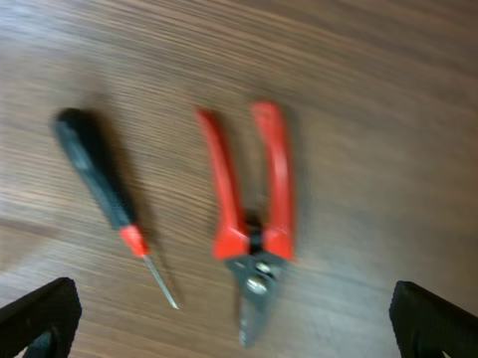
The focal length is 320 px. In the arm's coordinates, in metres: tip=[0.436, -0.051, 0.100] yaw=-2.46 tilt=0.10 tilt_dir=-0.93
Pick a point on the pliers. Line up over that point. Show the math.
Pliers: at (255, 249)
Going straight down, the gripper lands at: (236, 184)
Error right in the image ~ 0.012 m
Error up in the image ~ -0.044 m
Image right, in the arm's axes = (cos(yaw), sin(yaw)) = (cos(-2.46), sin(-2.46)) = (-0.777, -0.630)
Image up, in the arm's axes = (-sin(yaw), cos(yaw)) = (0.630, -0.777)
Move = error right * image right + error up * image up = 0.012 * (-0.777, -0.630) + (-0.044) * (0.630, -0.777) = (-0.037, 0.027) m
Goal = tip + move = (0.436, -0.051) + (-0.037, 0.027) = (0.399, -0.024) m
Length of the move = sqrt((-0.037)**2 + 0.027**2) = 0.046 m
Already lined up (within 0.02 m)? 0.046 >= 0.02, so no
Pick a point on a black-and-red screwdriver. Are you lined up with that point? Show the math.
Black-and-red screwdriver: at (83, 142)
Going straight down, the gripper lands at: (236, 184)
Error right in the image ~ -0.086 m
Error up in the image ~ 0.024 m
Image right, in the arm's axes = (cos(yaw), sin(yaw)) = (cos(-2.46), sin(-2.46)) = (-0.777, -0.630)
Image up, in the arm's axes = (-sin(yaw), cos(yaw)) = (0.630, -0.777)
Move = error right * image right + error up * image up = -0.086 * (-0.777, -0.630) + 0.024 * (0.630, -0.777) = (0.082, 0.036) m
Goal = tip + move = (0.436, -0.051) + (0.082, 0.036) = (0.518, -0.015) m
Length of the move = sqrt(0.082**2 + 0.036**2) = 0.090 m
Lined up (within 0.02 m)? 0.090 >= 0.02, so no
